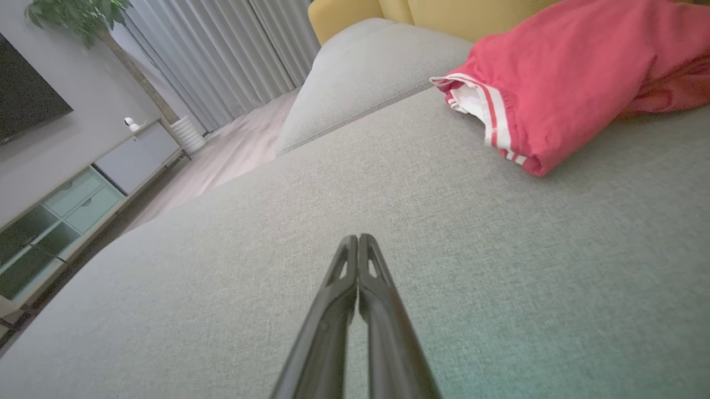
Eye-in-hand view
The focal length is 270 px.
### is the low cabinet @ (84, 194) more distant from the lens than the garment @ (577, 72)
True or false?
true

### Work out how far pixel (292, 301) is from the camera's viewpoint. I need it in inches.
approx. 7.9 in

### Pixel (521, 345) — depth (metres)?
approx. 0.129 m

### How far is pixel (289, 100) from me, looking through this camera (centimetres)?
approx. 303.6 cm

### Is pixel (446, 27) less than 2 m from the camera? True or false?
true

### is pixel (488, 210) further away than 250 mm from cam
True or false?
false

